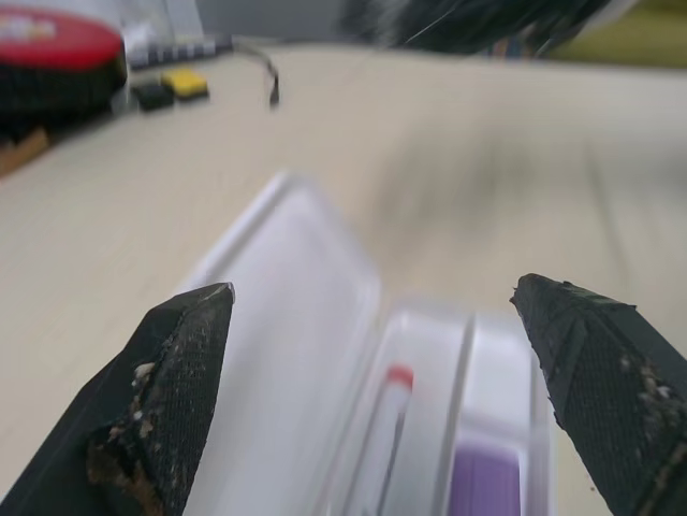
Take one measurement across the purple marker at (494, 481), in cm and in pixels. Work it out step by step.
Real span ~ 2.7 cm
Edge pixels: (451, 481), (519, 481)
Span in pixels = 519 - 451 = 68 px
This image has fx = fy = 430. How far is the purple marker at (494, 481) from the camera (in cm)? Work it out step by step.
Distance from the camera = focal length * real span / span in pixels = 430 * 2.7 / 68 = 17.1 cm
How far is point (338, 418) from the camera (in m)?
0.195
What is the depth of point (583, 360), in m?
0.077
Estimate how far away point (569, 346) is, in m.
0.081
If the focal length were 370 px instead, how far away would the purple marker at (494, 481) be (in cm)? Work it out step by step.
Distance from the camera = focal length * real span / span in pixels = 370 * 2.7 / 68 = 14.7 cm
